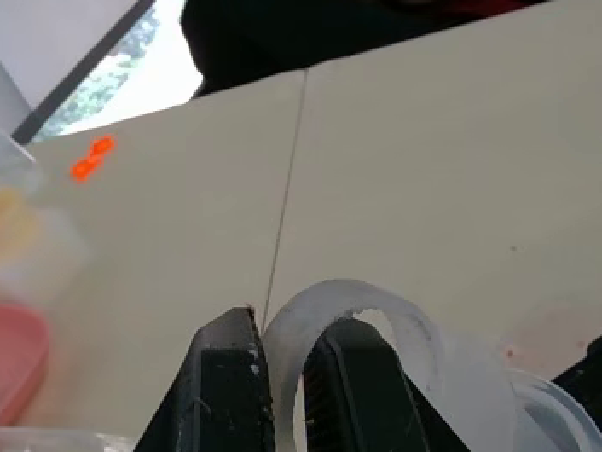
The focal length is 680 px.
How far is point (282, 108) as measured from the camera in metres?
0.632

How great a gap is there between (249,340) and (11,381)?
38.0 centimetres

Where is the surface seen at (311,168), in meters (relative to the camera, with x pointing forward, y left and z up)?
(0.535, -0.007, 0.044)

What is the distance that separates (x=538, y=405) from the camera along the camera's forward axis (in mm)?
140

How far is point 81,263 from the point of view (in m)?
0.497

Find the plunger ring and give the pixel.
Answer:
(307, 321)

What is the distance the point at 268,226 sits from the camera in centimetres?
49.2

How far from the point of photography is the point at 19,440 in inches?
12.91

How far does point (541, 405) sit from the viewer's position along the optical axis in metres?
0.140

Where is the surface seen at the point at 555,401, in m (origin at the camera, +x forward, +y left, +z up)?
(0.139, -0.050, -0.035)

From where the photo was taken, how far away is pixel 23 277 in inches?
17.77

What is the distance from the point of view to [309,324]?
0.091 metres
